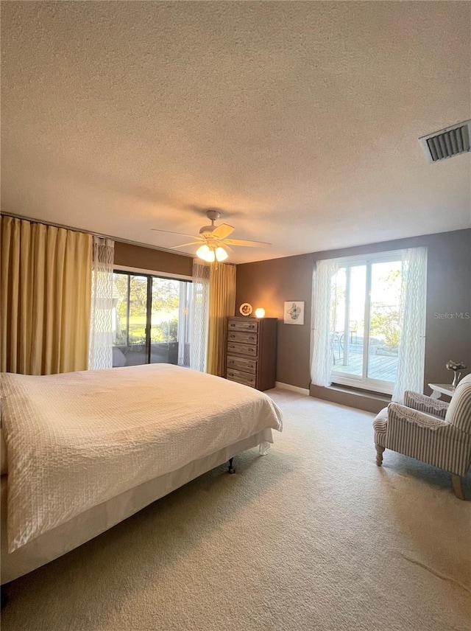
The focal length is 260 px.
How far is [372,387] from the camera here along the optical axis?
13.0 ft

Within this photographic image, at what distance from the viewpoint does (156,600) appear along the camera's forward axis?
125 centimetres

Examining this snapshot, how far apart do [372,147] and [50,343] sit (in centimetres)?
386

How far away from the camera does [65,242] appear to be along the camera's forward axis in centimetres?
339

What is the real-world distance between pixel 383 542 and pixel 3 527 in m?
2.06

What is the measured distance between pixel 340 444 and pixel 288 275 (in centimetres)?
296

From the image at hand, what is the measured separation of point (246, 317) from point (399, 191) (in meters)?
3.19

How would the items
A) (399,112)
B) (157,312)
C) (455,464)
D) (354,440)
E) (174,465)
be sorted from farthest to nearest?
(157,312) > (354,440) > (455,464) > (174,465) > (399,112)

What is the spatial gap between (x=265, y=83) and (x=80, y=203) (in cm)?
224

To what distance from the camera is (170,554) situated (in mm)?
1494

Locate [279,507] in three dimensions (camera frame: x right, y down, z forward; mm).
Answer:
(319, 1399, 1881)

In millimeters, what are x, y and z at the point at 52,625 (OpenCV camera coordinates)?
(-806, 1365, 1137)

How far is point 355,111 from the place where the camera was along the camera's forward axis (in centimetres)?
132

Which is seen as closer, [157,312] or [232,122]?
[232,122]

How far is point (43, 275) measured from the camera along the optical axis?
3.25 metres

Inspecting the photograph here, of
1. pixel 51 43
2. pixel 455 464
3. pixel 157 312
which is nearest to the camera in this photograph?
pixel 51 43

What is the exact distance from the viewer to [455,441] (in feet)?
6.57

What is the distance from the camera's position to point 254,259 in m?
5.07

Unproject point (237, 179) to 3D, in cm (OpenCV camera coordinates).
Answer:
(1, -107, 203)

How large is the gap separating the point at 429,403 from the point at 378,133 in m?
2.54

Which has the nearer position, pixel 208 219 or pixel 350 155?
pixel 350 155

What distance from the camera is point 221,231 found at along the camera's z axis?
2.49 metres

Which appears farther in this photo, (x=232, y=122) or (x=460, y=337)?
(x=460, y=337)
